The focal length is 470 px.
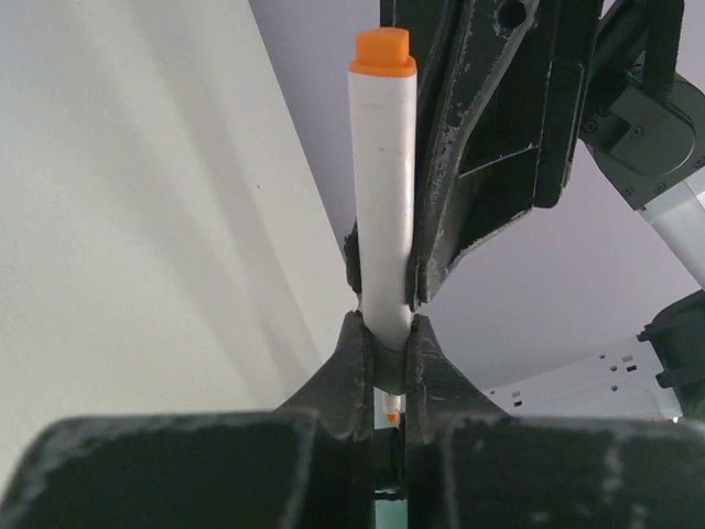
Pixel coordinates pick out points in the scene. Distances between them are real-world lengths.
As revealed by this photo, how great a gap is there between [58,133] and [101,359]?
12.1 centimetres

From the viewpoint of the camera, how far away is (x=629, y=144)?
0.218 metres

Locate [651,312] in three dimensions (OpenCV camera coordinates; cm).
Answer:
(48.9, 7.8, 72.6)

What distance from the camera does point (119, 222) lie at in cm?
29.1

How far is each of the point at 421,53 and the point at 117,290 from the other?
22.6cm

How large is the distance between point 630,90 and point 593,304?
0.610 meters

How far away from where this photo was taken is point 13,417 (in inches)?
8.38

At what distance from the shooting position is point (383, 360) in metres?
0.102

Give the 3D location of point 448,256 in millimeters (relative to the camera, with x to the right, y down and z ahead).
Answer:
(26, -2, 125)

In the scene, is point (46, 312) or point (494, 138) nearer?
point (494, 138)

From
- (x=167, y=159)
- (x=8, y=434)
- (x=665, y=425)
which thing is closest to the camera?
(x=665, y=425)

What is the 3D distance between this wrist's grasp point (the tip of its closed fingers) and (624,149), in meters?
0.159

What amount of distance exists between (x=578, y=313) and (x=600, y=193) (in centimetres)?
21.0

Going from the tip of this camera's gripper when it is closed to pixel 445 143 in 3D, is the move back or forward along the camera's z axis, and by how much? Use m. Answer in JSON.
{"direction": "back", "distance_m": 0.036}

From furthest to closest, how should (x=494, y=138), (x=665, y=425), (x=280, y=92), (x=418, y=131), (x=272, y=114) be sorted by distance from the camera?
(x=280, y=92), (x=272, y=114), (x=494, y=138), (x=418, y=131), (x=665, y=425)

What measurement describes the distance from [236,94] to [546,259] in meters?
0.505

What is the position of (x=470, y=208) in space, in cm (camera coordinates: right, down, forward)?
(3.6, -1.7, 14.2)

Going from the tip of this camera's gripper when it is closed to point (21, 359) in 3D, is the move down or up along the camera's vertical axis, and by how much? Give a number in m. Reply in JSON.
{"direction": "down", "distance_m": 0.023}

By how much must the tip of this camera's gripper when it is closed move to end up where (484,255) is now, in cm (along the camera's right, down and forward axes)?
(19.3, -3.3, 57.2)

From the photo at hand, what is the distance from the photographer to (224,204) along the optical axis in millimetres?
406

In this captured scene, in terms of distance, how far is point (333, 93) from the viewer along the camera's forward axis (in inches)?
24.75

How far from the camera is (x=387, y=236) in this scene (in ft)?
0.334

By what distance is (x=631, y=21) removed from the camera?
212 millimetres

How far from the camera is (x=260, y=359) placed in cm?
40.9

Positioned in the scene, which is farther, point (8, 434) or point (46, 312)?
point (46, 312)

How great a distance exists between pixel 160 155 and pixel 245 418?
0.338 meters

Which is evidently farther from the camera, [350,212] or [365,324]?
[350,212]
